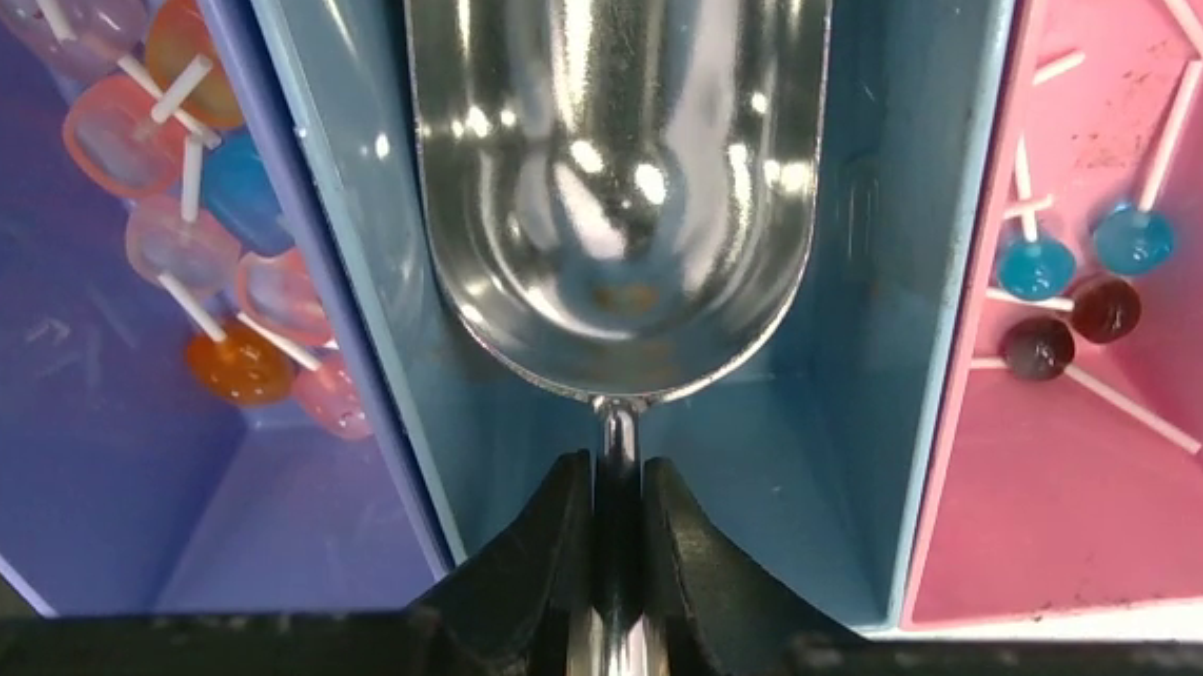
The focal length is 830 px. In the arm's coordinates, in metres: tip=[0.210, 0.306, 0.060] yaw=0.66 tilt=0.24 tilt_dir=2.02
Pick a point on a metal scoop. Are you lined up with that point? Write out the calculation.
Metal scoop: at (620, 13)
Where the gripper would land: (617, 474)
Error right in the image ≈ 0.000 m
Error up in the image ≈ 0.077 m
Image right, in the arm's axes = (cos(yaw), sin(yaw)) = (cos(0.66), sin(0.66)) = (0.790, 0.613)
Image up, in the arm's axes = (-sin(yaw), cos(yaw)) = (-0.613, 0.790)
Move = error right * image right + error up * image up = 0.000 * (0.790, 0.613) + 0.077 * (-0.613, 0.790) = (-0.047, 0.061) m
Goal = tip + move = (0.210, 0.306) + (-0.047, 0.061) = (0.163, 0.367) m
Length of the move = sqrt((-0.047)^2 + 0.061^2) = 0.077 m
Lined up (within 0.02 m)? 0.077 >= 0.02, so no
